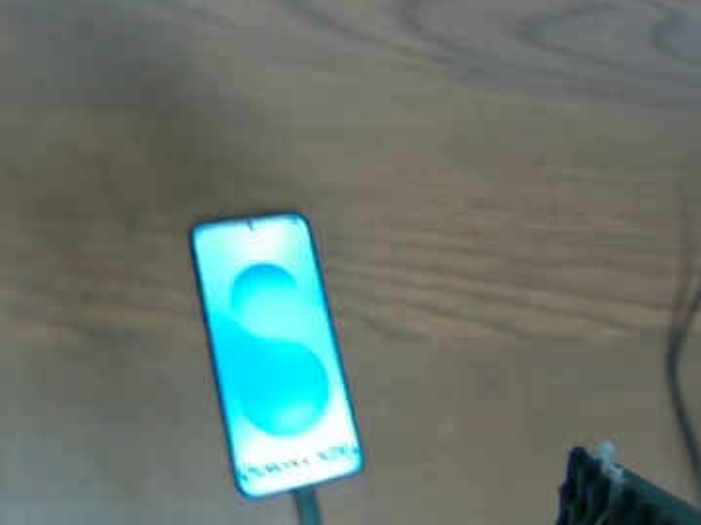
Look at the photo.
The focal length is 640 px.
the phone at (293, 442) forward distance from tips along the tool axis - 207 mm
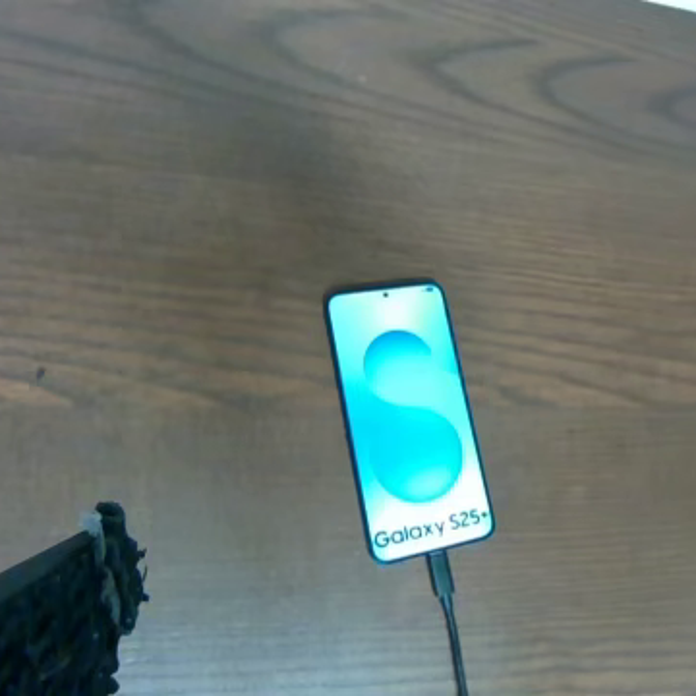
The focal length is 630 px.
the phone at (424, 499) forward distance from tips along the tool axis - 212 mm
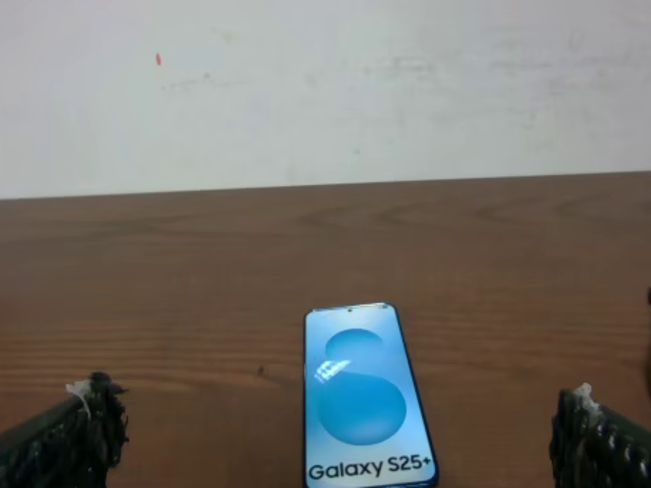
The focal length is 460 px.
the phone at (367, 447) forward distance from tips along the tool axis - 119 mm
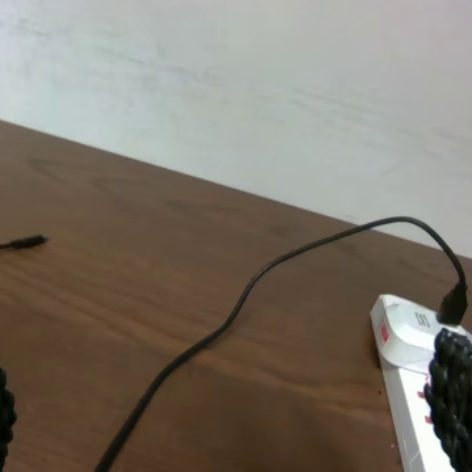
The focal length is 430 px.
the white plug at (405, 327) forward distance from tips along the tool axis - 194 mm
